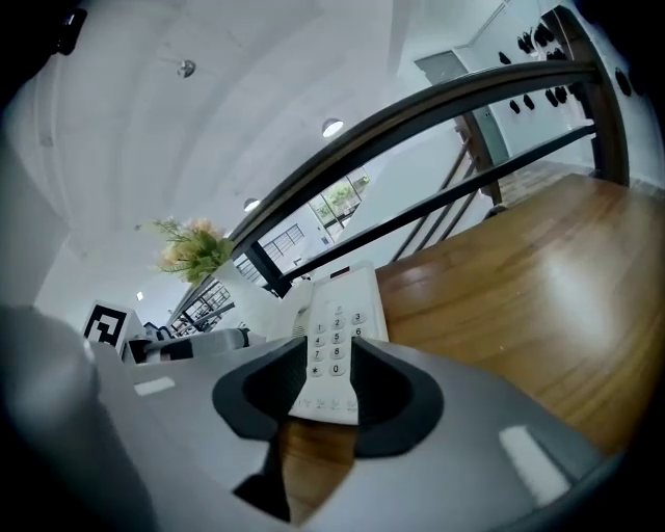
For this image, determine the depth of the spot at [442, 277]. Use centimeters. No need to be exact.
31 centimeters
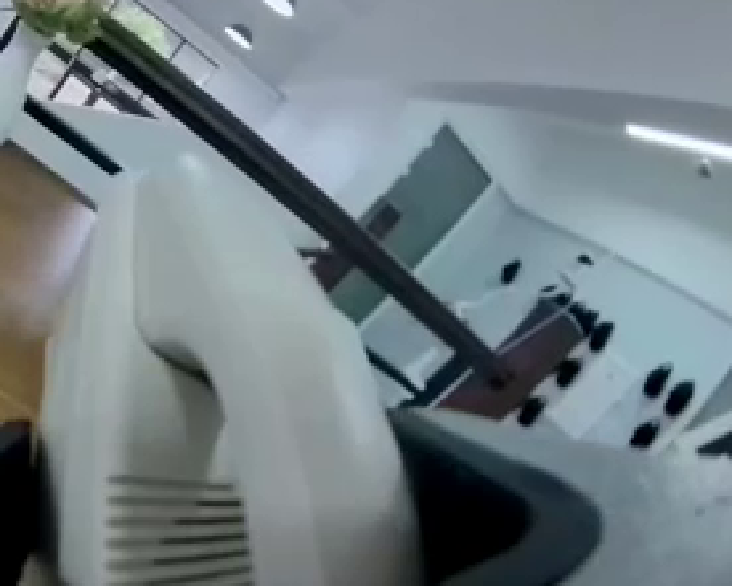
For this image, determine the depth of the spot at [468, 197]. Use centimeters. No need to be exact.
584 centimeters
